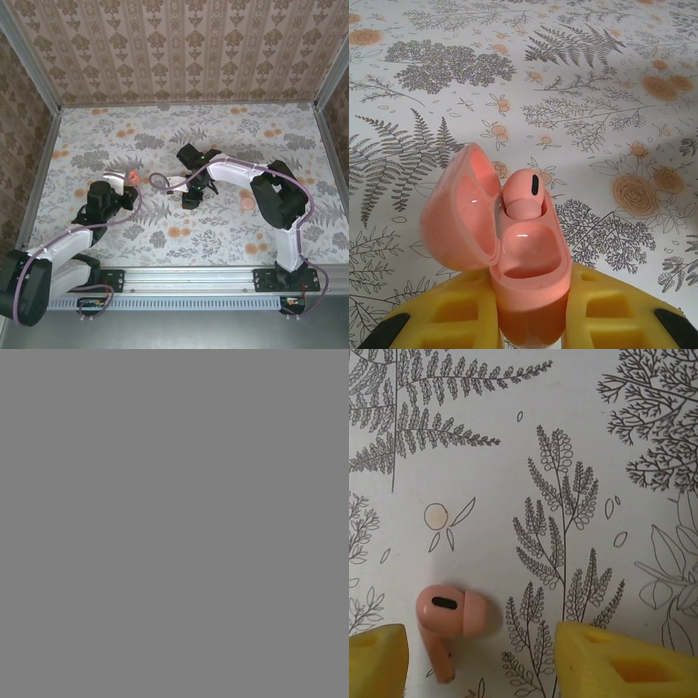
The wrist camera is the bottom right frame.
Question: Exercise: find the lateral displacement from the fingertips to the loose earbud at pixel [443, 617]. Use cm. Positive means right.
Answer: -1

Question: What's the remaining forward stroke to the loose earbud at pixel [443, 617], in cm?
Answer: 1

